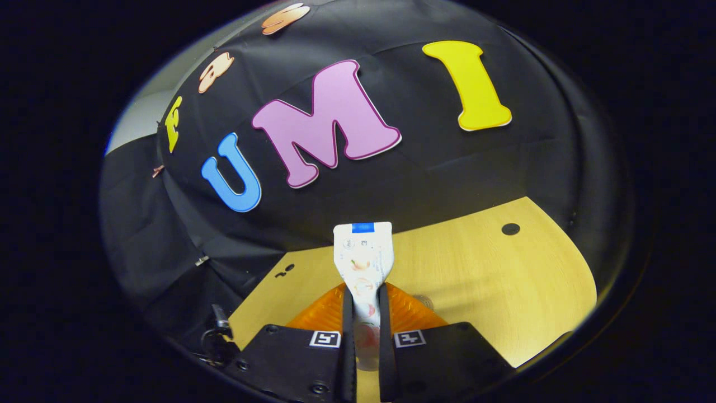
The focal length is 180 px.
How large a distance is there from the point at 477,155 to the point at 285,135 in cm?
53.3

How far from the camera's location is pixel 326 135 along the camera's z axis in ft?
1.411

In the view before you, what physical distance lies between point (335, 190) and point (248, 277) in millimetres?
915

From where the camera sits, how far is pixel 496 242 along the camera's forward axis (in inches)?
13.50

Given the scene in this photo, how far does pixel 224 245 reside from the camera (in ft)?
2.638

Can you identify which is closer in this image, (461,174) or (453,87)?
(453,87)

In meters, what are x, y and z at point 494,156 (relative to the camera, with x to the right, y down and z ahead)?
(0.371, -0.155, 0.372)

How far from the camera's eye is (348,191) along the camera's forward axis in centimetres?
52.4

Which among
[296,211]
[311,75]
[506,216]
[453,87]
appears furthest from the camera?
[296,211]

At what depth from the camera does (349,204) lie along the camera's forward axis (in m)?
0.555

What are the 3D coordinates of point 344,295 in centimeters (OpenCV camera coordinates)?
(-1.0, 7.3, 11.5)

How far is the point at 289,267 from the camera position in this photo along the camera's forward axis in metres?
0.737

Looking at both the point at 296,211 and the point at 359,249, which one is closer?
the point at 359,249

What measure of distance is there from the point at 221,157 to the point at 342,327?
72.9cm

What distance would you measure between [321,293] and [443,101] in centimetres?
68.8

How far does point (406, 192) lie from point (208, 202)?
916 millimetres

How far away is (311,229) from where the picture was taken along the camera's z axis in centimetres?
66.4

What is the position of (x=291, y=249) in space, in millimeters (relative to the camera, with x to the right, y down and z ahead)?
(-334, 239, 814)

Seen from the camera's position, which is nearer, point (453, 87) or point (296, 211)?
point (453, 87)

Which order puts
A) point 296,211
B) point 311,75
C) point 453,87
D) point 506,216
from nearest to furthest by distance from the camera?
point 453,87, point 311,75, point 506,216, point 296,211

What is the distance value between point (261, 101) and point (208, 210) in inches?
28.14

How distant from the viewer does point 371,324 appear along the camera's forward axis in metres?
0.101

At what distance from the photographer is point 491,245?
34.5 centimetres
